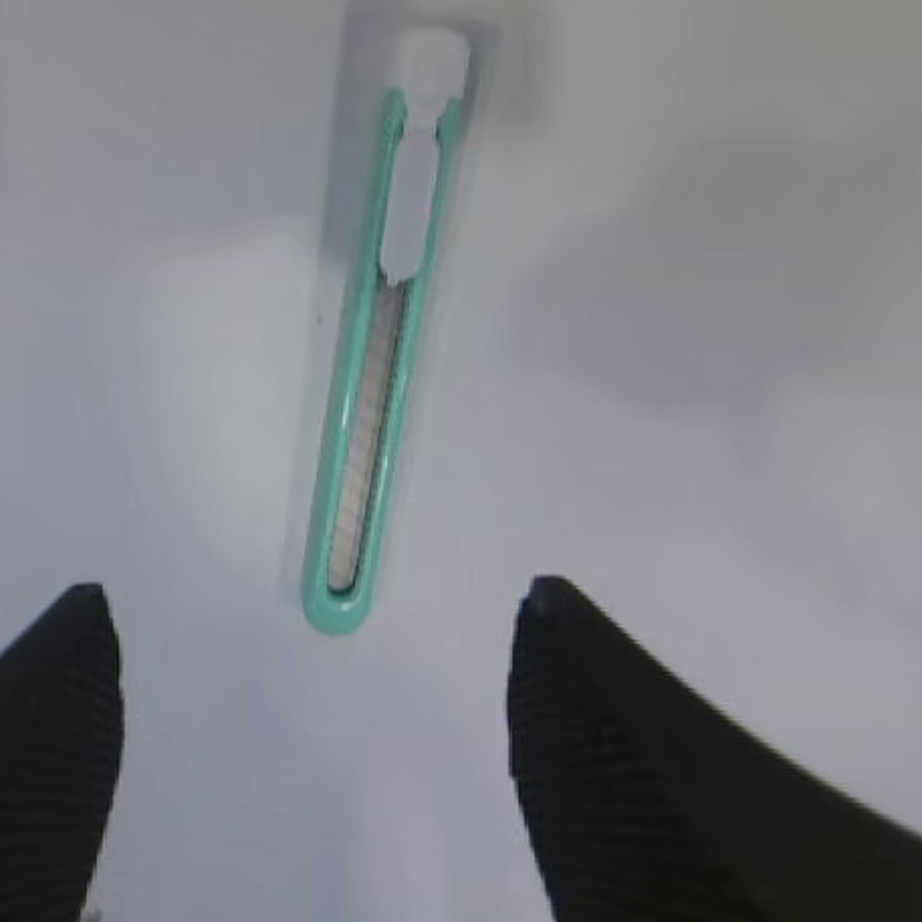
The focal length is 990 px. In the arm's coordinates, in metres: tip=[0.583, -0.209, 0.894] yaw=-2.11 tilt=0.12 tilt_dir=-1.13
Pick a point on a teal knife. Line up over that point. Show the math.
Teal knife: at (368, 380)
Where the gripper would land: (270, 373)
Gap right in the picture ≈ 0.021 m
Gap up in the picture ≈ -0.002 m
Picture right, in the arm's axes = (cos(yaw), sin(yaw)) = (cos(-2.11), sin(-2.11)) = (-0.513, -0.858)
Picture up, in the arm's axes = (-sin(yaw), cos(yaw)) = (0.858, -0.513)
Move = gap right * picture right + gap up * picture up = 0.021 * (-0.513, -0.858) + (-0.002) * (0.858, -0.513) = (-0.012, -0.017) m
Goal = tip + move = (0.583, -0.209) + (-0.012, -0.017) = (0.571, -0.226) m
Length of the move = sqrt((-0.012)^2 + (-0.017)^2) = 0.021 m
Lined up to begin with (within 0.02 m)? 0.021 >= 0.02, so no
